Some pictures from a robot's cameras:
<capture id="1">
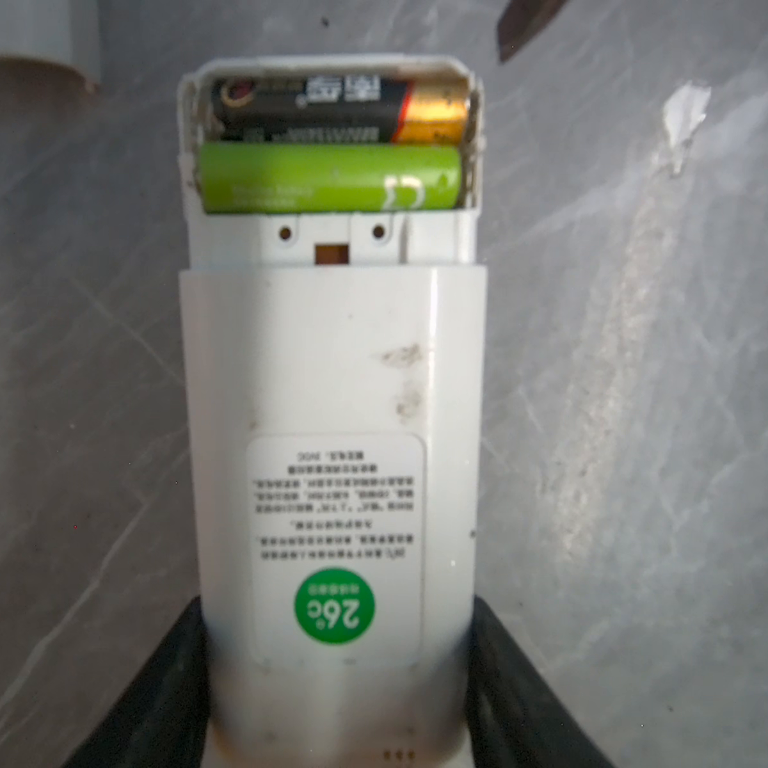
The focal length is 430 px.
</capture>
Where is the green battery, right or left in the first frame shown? left
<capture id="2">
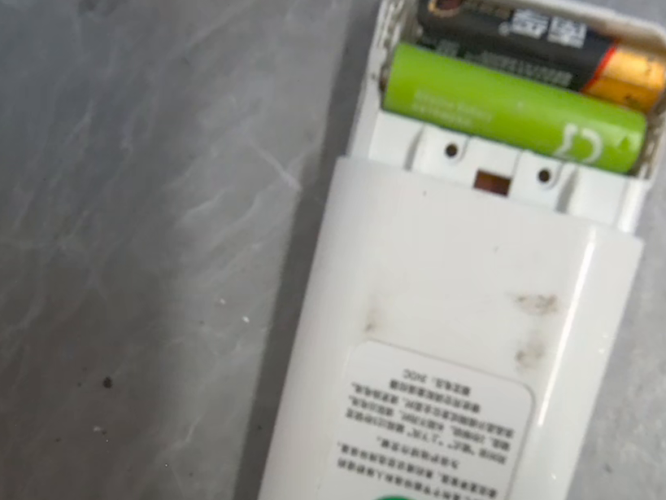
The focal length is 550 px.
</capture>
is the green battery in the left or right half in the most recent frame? right
